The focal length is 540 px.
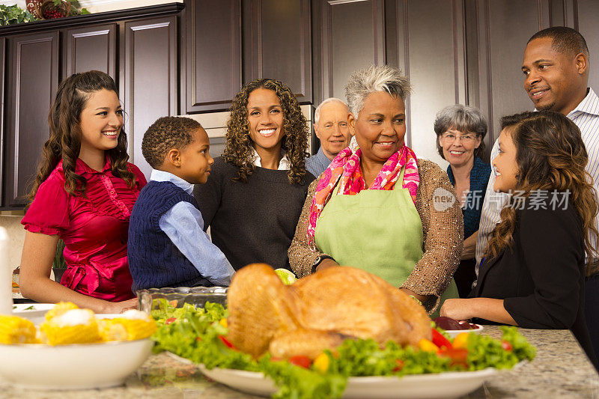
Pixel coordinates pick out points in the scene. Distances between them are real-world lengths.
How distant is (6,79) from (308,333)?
434 cm

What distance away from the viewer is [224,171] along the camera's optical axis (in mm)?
2055

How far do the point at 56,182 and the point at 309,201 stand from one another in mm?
887

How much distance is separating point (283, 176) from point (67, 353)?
1506 mm

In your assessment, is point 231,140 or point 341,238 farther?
point 231,140

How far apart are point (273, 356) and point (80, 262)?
4.92ft

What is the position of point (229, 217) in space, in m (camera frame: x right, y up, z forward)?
(-0.26, -0.07, 2.01)

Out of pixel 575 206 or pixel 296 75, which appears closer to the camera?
pixel 575 206

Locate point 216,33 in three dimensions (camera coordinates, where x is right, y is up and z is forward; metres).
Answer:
(-0.58, 1.15, 3.71)

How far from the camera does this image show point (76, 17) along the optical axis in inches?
156

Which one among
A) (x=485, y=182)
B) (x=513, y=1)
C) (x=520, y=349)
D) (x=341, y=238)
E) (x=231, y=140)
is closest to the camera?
(x=520, y=349)

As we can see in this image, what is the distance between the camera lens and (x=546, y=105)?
7.34 feet

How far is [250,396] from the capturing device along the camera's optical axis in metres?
0.65

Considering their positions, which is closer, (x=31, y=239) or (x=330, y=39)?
(x=31, y=239)

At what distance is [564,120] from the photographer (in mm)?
1606

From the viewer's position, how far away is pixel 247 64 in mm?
3676

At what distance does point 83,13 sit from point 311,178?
289 centimetres

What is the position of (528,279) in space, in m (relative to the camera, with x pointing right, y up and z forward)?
(0.60, -0.21, 1.41)

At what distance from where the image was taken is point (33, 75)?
407 cm

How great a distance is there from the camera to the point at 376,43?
3434 mm

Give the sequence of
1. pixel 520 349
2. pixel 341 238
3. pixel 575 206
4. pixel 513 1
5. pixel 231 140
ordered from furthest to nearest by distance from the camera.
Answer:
pixel 513 1 → pixel 231 140 → pixel 341 238 → pixel 575 206 → pixel 520 349

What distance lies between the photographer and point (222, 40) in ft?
12.1

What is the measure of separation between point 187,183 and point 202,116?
5.98ft
